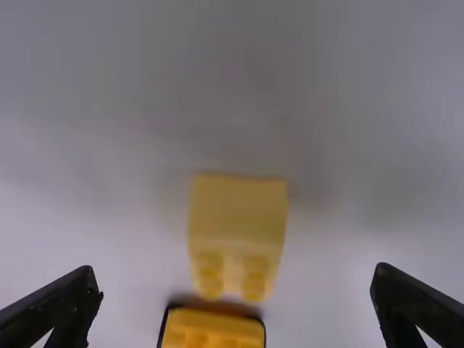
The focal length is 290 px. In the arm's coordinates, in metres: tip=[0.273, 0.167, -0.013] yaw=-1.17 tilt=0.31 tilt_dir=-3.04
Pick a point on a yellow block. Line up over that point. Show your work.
Yellow block: pixel (238, 210)
Spot straight below the gripper: (236, 262)
Error right in the image ≈ -0.001 m
Error up in the image ≈ 0.019 m
Image right, in the arm's axes = (cos(yaw), sin(yaw)) = (cos(-1.17), sin(-1.17)) = (0.390, -0.921)
Image up, in the arm's axes = (-sin(yaw), cos(yaw)) = (0.921, 0.390)
Move = error right * image right + error up * image up = -0.001 * (0.390, -0.921) + 0.019 * (0.921, 0.390) = (0.017, 0.008) m
Goal = tip + move = (0.273, 0.167) + (0.017, 0.008) = (0.290, 0.175) m
Distance to move = sqrt(0.017^2 + 0.008^2) = 0.019 m
Lined up to begin with (within 0.02 m)? 0.019 < 0.02, so yes
